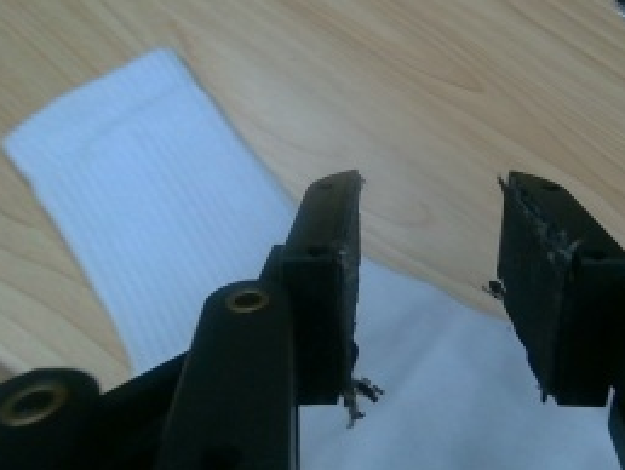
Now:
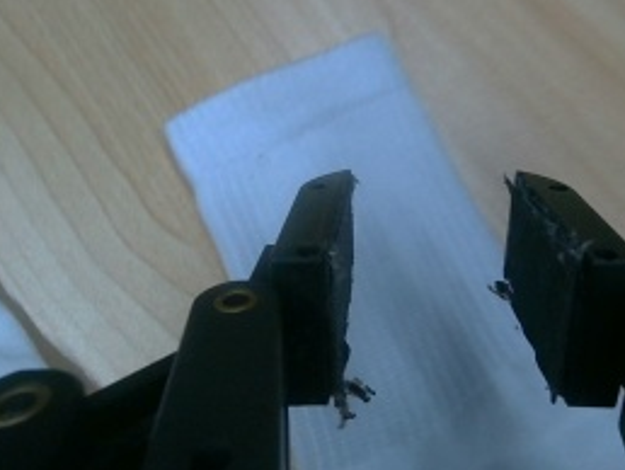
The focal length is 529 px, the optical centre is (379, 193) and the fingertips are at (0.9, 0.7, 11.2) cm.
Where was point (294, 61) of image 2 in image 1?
[102, 74]
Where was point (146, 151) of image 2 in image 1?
out of view
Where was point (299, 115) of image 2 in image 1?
[108, 114]
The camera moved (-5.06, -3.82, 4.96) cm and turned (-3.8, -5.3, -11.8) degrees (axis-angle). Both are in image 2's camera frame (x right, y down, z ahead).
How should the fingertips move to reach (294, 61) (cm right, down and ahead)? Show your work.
In image 1: (102, 74)
Lens distortion: small
With the camera's turn undone = (102, 74) rotated by (3.8, 5.3, 11.8) degrees = (189, -6)
Shift in x = 189 - 294 = -105 px
Pixels from centre = 189 - 379 = -190 px
Depth = (focal length * move right - pixels from centre * move ahead) / shift = (529 * (-5.06) - (-190) * 4.96) / (-105) = (-2676.74 - (-942.4)) / (-105) = -1734.34 / (-105) = 16.5 cm
Right of the camera = (x - centre x) * depth / focal length = (294 - 379) * 16.5 / 529 = -2.7 cm
Down from the camera = (y - centre y) * depth / focal length = (61 - 193) * 16.5 / 529 = -4.1 cm
From the fingertips = (right, down, depth) - fingertips = (-2.7, -4.1, 16.5) - (0.9, 0.7, 11.2) = (-3.6, -4.8, 5.3) cm
Between the fingers? no
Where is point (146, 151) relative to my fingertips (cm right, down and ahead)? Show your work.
In image 1: out of view, so can't triangulate
Depth ~ 15.3 cm
Right of the camera = (x - centre x) * depth / focal length = (146 - 379) * 15.3 / 529 = -6.7 cm
Down from the camera = (y - centre y) * depth / focal length = (151 - 193) * 15.3 / 529 = -1.2 cm
From the fingertips = (right, down, depth) - fingertips = (-6.7, -1.2, 15.3) - (0.9, 0.7, 11.2) = (-7.6, -1.9, 4.1) cm
Between the fingers? no
